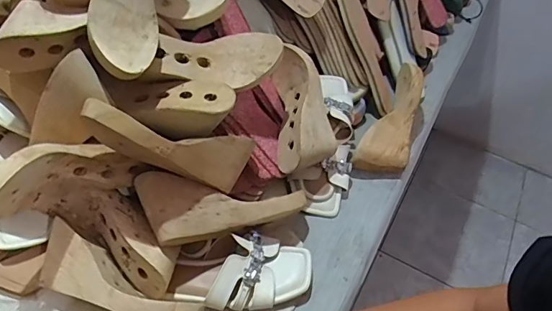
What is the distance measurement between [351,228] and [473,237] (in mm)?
1095

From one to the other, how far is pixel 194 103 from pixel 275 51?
13.7 cm

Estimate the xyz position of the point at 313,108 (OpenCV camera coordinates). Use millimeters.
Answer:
(54, -68, 635)

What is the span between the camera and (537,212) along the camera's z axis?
5.152 ft

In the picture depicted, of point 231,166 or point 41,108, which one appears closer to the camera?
point 41,108

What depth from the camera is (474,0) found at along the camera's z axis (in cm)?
105.7

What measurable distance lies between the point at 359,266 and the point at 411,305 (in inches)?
8.27

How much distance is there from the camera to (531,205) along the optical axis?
1594 millimetres

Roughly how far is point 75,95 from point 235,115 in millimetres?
222

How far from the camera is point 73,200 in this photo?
58.2 centimetres

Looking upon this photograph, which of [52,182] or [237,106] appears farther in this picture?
[237,106]

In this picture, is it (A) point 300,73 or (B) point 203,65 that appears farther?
(A) point 300,73

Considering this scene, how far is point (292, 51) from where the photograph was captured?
0.675 metres

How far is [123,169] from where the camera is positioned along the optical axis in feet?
1.773

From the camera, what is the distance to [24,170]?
451mm

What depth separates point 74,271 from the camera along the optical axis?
0.515 metres

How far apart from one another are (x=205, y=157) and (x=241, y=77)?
136mm

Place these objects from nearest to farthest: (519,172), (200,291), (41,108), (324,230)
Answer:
(41,108)
(200,291)
(324,230)
(519,172)

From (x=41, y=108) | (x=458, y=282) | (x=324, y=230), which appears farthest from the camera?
(x=458, y=282)

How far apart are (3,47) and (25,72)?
4.1 cm

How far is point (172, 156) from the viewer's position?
1.606 ft

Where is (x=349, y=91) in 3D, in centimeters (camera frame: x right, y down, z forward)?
(13.2, -11.5, 78.4)

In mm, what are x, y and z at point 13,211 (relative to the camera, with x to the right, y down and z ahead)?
(-278, 59, 463)
